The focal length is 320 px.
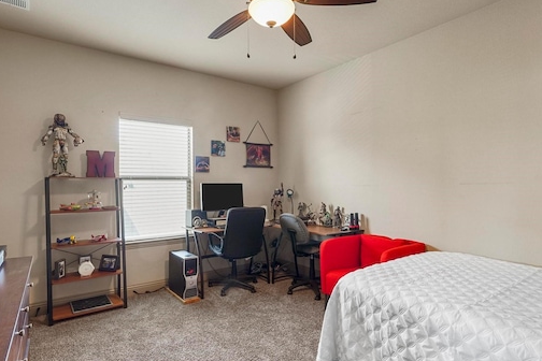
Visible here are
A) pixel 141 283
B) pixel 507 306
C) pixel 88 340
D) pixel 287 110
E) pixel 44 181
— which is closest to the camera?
pixel 507 306

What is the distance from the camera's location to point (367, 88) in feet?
12.0

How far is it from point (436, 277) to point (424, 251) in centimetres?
109

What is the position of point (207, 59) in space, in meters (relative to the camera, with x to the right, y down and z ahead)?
(-0.74, -1.39, 3.68)

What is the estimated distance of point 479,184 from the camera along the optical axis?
2769 mm

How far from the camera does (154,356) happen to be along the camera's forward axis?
2.32 m

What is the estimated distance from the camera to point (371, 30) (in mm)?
3065

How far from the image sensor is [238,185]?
4.29 meters

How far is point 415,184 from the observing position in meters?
3.22

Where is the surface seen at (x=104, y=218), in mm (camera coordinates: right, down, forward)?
(-1797, 412, 3404)

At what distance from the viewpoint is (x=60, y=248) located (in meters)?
2.95

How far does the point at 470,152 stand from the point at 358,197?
126 cm

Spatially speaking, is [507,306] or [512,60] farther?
[512,60]

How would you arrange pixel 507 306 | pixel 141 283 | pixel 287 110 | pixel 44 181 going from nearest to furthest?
pixel 507 306
pixel 44 181
pixel 141 283
pixel 287 110

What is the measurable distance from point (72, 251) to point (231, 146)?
226cm

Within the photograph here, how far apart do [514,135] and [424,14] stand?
4.08 feet

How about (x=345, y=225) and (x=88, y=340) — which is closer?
(x=88, y=340)

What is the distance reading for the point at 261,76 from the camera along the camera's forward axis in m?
4.33

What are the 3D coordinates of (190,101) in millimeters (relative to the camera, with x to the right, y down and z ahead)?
(-1024, -1006, 4058)

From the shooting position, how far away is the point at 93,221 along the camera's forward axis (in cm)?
333

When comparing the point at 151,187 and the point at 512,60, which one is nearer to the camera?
the point at 512,60

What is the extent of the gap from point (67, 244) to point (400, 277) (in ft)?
9.61

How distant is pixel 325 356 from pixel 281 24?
211 centimetres
